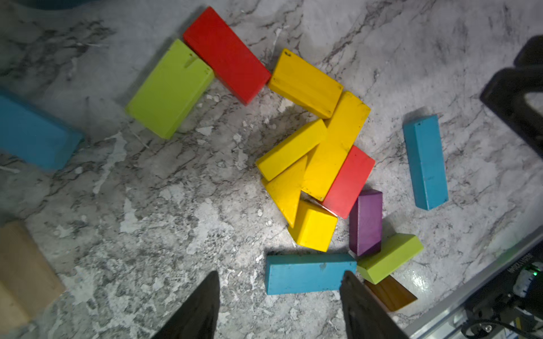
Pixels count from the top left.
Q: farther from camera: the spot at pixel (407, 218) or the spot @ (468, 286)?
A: the spot @ (468, 286)
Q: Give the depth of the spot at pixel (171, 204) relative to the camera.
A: approximately 6.1 inches
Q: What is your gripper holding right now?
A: Your gripper doesn't appear to be holding anything.
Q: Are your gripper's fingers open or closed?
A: Open
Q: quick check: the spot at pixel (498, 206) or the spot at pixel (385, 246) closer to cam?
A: the spot at pixel (385, 246)
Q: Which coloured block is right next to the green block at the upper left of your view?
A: A red block is right next to that green block.
